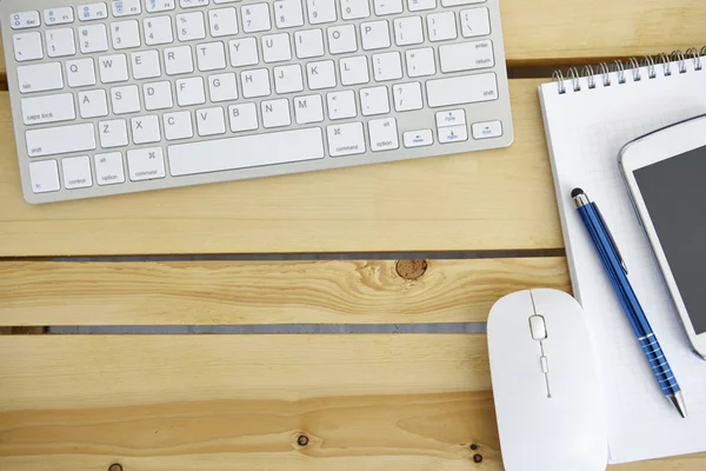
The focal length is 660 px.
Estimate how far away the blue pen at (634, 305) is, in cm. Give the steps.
Edge pixels: (577, 188), (684, 417)
True size parallel to the image plane ≈ 21.6 cm
Size in the image = √((684 - 577)² + (417 - 188)²) = 253 px
Distance from the camera = focal length × true size / size in the image = 660 × 21.6 / 253 = 56.3 cm
